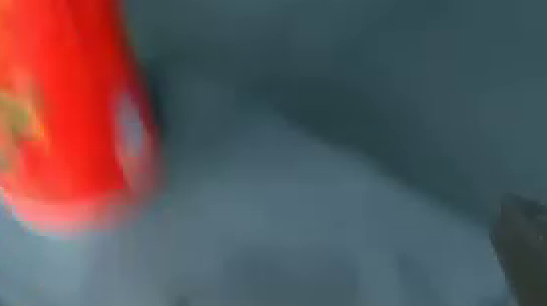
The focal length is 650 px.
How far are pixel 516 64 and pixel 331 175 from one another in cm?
10.4

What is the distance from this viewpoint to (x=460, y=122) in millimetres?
284

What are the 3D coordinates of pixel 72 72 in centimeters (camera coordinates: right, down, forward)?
(-6.0, -2.4, 19.1)

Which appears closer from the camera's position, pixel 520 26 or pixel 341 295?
pixel 341 295

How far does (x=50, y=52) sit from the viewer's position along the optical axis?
180mm

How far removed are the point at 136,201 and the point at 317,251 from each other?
0.240 feet

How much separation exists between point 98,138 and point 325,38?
0.442 ft

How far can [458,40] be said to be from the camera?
0.313 meters

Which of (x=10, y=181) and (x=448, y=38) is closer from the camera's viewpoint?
(x=10, y=181)

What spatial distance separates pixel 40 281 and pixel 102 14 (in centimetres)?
10.2

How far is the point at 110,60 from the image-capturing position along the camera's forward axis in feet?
0.658

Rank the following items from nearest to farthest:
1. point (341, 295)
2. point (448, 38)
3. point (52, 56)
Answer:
1. point (52, 56)
2. point (341, 295)
3. point (448, 38)

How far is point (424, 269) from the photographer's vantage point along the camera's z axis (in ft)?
0.785

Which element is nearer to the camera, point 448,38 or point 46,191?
point 46,191

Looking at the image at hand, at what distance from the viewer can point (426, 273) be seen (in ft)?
0.782

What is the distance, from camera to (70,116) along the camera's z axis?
20.3cm

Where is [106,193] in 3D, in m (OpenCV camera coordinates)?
(-0.064, 0.016, 0.244)

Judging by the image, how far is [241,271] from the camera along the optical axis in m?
0.236

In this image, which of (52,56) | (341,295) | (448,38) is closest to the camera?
(52,56)

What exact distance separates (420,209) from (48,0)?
0.513 ft

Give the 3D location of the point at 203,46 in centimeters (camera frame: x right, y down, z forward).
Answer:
(-3.3, -4.9, 30.9)

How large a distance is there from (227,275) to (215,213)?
28mm

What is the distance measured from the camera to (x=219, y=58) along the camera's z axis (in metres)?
0.304
